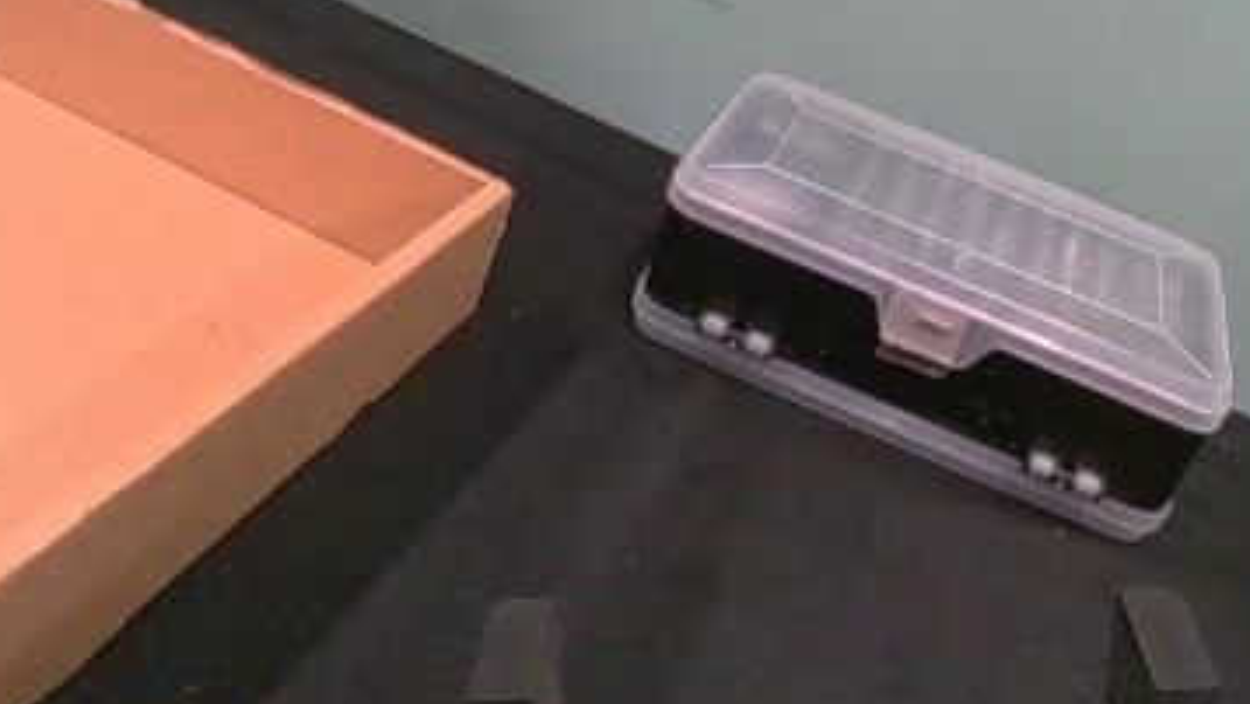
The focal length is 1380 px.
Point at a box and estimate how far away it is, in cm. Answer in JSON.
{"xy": [863, 267], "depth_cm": 35.3}
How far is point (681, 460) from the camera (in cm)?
34.0
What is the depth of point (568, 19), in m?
0.78
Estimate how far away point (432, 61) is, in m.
0.48
